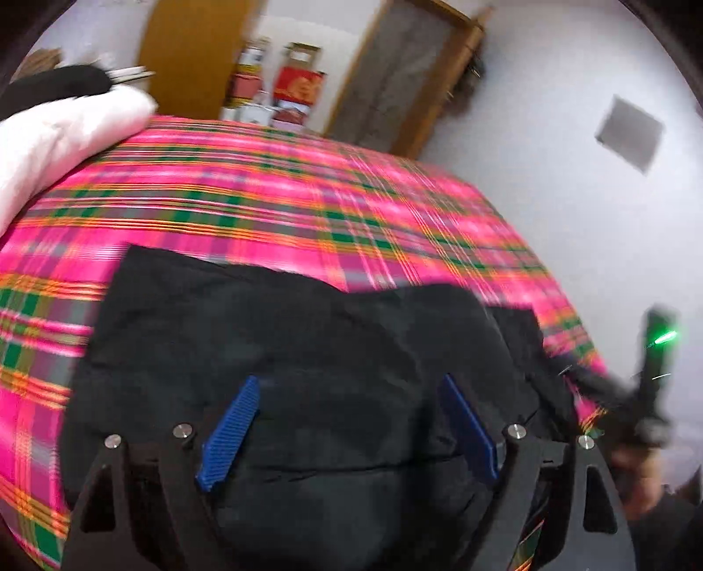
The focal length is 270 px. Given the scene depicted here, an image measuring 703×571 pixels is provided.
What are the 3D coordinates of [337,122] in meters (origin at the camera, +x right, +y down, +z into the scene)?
(-0.097, -1.857, 2.363)

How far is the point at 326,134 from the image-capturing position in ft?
7.415

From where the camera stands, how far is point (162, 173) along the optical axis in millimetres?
419

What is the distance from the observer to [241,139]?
66.2cm

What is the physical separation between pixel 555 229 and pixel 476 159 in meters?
0.937

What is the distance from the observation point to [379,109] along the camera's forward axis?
2347mm

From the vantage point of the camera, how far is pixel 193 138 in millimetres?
580

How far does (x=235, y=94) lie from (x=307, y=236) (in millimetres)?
2061

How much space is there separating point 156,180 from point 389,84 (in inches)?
109.50

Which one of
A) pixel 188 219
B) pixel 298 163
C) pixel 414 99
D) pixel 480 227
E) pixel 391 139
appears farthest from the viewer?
pixel 391 139

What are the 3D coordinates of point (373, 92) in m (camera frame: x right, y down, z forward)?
(0.273, -2.174, 2.172)

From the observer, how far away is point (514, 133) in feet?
4.256

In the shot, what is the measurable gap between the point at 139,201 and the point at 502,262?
0.832 m

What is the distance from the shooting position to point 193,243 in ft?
1.071

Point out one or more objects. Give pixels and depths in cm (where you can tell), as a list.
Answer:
- wooden door [193,57]
- black padded garment [308,334]
- white duvet [57,145]
- pink plaid bed cover [273,211]: 44.8 cm

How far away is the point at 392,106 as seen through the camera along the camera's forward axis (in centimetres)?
232.7

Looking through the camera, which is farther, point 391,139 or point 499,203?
point 391,139

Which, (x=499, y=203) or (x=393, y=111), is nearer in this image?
(x=499, y=203)
